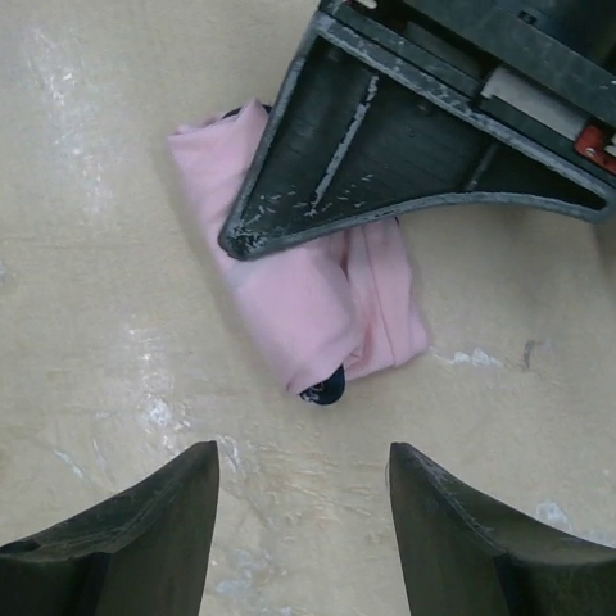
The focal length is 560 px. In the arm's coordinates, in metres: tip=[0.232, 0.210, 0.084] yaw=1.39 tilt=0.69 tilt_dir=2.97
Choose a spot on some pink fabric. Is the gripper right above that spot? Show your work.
Pink fabric: at (322, 295)
Going straight down, the gripper lands at: (304, 406)
Error right in the picture ≈ 0.007 m
Error up in the picture ≈ 0.041 m
Picture right, in the arm's axes = (cos(yaw), sin(yaw)) = (cos(1.39), sin(1.39)) = (0.180, 0.984)
Picture up, in the arm's axes = (-sin(yaw), cos(yaw)) = (-0.984, 0.180)
Move = error right · picture right + error up · picture up = 0.007 · (0.180, 0.984) + 0.041 · (-0.984, 0.180) = (-0.039, 0.014) m
Target = tip + move = (0.232, 0.210) + (-0.039, 0.014) = (0.193, 0.224) m
Distance to move = √((-0.039)² + 0.014²) = 0.041 m
Lined up (within 0.02 m)? 0.041 ≥ 0.02, so no
